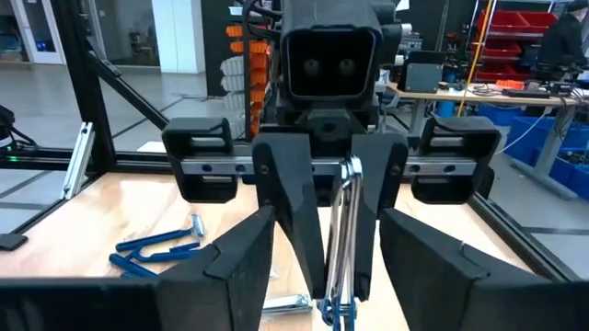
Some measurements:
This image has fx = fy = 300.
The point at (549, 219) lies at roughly 81.5 inches from the camera.
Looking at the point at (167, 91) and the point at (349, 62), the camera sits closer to the point at (349, 62).
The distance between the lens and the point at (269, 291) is 13.9 inches.
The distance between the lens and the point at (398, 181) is 6.1 inches.
